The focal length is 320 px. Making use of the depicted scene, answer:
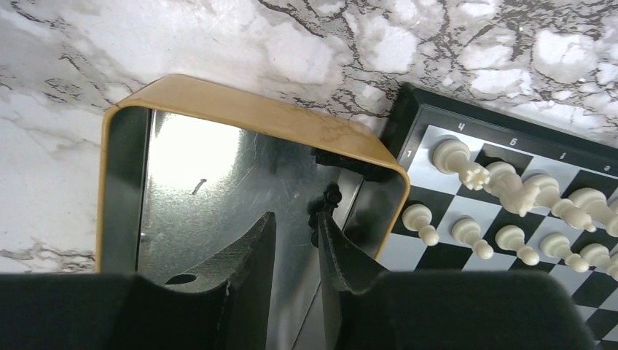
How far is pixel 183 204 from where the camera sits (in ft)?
0.57

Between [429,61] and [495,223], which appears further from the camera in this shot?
[495,223]

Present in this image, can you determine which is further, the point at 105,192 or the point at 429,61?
the point at 429,61

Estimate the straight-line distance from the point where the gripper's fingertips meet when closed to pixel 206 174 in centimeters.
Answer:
5.6

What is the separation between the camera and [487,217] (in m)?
0.18

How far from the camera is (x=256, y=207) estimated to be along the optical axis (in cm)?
18.0

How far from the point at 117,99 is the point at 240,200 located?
0.253 ft

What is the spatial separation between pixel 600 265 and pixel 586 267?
37mm

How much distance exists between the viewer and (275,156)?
167mm

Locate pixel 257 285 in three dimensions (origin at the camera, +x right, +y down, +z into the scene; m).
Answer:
(-0.016, 0.032, 0.095)

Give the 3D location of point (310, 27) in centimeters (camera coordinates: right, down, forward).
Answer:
(-0.1, -6.8, 14.2)

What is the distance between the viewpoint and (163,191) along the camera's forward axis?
16.8cm

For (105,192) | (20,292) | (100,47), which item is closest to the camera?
(20,292)

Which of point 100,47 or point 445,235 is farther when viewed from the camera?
point 445,235

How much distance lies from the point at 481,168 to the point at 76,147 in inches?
7.54

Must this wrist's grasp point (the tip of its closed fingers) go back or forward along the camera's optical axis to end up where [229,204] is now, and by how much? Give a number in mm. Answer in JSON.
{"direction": "forward", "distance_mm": 27}

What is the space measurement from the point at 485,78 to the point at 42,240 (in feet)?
0.85

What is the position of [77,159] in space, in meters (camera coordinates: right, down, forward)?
(-0.119, -0.010, 0.159)

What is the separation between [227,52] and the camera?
0.471 ft

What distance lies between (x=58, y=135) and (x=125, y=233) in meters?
0.06

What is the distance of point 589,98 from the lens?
0.561 feet

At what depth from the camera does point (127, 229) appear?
0.15m

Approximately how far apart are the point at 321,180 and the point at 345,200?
2.0cm

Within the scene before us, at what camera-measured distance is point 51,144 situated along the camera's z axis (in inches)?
6.08

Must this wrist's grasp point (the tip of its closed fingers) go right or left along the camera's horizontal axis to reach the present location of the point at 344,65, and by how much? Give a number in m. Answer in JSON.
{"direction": "right", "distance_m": 0.023}

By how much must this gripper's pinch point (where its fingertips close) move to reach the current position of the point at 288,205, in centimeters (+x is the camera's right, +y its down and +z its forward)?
(-0.6, -0.4, 3.2)

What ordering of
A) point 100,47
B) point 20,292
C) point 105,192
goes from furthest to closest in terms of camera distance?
point 100,47
point 105,192
point 20,292
